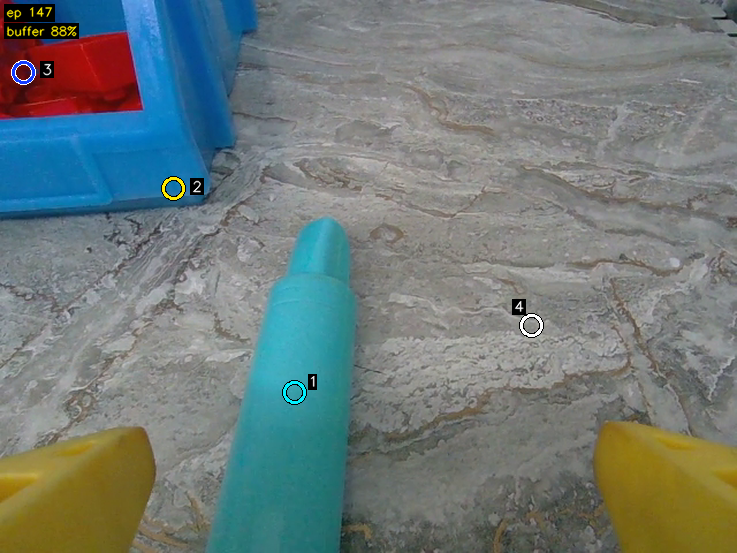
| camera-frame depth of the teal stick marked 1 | 13 cm |
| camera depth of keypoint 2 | 19 cm |
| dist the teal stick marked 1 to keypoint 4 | 10 cm |
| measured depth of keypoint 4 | 17 cm |
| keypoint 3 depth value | 23 cm |
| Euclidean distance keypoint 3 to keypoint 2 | 13 cm |
